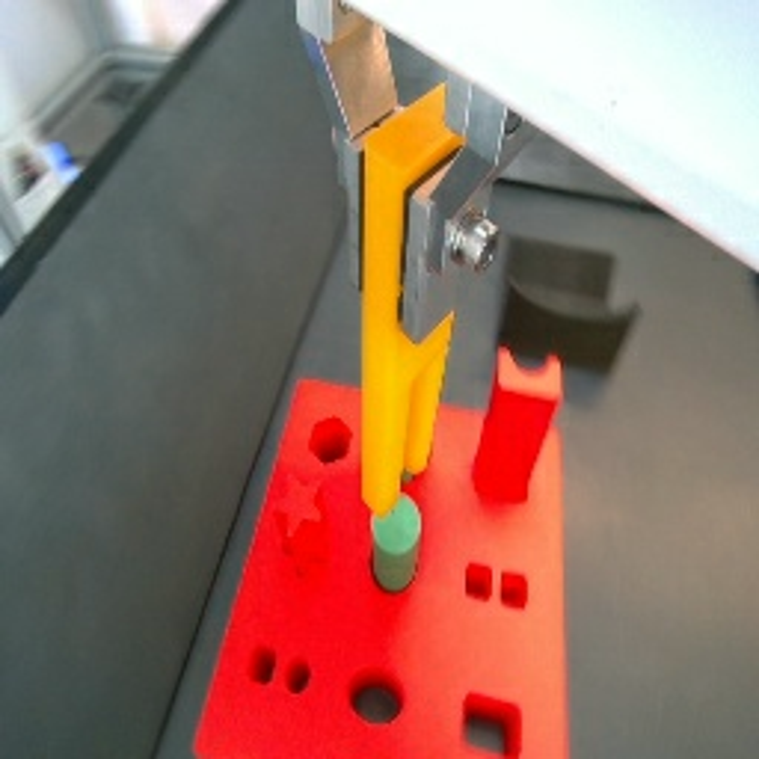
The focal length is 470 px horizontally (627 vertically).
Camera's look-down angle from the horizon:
52°
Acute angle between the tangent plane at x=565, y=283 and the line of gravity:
40°
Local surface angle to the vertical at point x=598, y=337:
1°
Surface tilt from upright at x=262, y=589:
89°
